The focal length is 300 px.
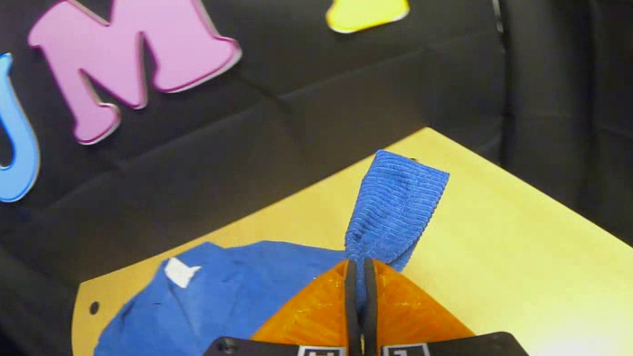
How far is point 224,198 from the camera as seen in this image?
23.97 inches

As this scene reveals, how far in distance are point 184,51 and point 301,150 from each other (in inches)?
12.61

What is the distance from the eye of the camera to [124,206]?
1.787 ft

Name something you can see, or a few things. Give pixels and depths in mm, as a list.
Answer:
- counter (539, 250): 294 mm

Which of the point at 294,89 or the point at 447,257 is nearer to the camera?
the point at 447,257

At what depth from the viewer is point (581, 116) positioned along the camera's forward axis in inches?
20.03

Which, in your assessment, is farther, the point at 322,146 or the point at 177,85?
the point at 322,146

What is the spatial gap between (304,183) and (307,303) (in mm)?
544

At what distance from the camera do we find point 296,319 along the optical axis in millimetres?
92

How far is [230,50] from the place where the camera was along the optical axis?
1.441 feet

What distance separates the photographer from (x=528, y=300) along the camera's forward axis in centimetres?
25.1

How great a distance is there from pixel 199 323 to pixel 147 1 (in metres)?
0.62

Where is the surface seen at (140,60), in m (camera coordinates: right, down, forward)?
(-0.317, -0.219, 0.400)

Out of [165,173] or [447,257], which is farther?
[165,173]

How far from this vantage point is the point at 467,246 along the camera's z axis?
0.36m

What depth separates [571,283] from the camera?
0.23 m

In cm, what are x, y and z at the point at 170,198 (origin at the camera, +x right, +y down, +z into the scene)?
(-31.5, 5.6, 56.9)

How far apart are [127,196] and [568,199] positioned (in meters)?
1.22
